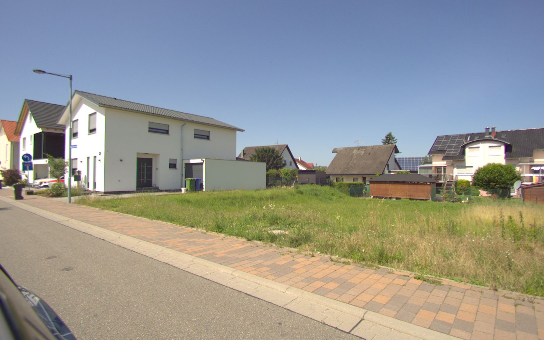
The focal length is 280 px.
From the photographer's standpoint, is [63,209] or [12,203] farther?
[12,203]

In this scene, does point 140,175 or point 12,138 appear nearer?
point 140,175

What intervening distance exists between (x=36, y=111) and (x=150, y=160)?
19980mm

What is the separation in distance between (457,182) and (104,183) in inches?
1791

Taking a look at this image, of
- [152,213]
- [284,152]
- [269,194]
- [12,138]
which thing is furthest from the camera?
[284,152]

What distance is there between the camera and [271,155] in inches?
2203

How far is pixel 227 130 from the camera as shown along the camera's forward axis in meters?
26.8

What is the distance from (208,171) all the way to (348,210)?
11.6 metres

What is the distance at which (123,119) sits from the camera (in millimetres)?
19584

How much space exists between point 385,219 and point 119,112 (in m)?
19.1

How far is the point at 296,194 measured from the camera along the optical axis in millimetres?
26661

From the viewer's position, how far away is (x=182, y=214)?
10185 mm

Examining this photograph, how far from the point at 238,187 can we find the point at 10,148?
36.3m

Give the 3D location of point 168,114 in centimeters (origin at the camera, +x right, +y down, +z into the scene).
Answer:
(-830, -441, 2353)

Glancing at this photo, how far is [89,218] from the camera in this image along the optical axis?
968 cm

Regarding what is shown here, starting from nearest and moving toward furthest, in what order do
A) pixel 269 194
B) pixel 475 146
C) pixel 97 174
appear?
pixel 97 174, pixel 269 194, pixel 475 146

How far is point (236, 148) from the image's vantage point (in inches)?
1091

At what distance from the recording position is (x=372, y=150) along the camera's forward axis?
58241mm

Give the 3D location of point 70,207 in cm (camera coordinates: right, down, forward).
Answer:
(-921, 174, 1321)

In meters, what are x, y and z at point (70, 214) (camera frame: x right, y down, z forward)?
(-7.44, 1.67, 10.68)

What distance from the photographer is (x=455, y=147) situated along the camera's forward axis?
4701 centimetres

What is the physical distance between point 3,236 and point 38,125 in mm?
29132

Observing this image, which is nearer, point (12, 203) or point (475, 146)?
point (12, 203)
